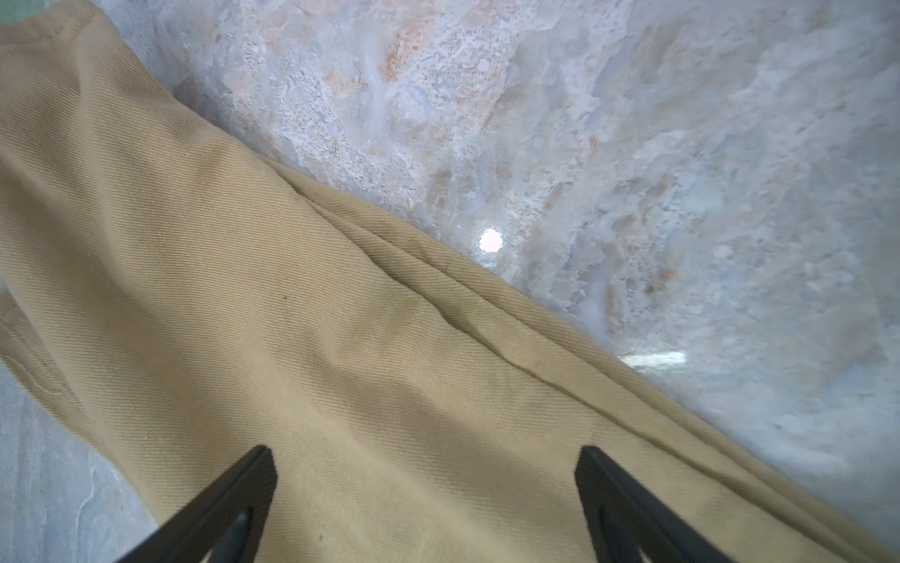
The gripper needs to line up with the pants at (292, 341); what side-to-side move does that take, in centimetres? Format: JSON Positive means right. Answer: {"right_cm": -7.2}
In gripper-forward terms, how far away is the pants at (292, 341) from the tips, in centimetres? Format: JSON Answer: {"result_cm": 6.6}
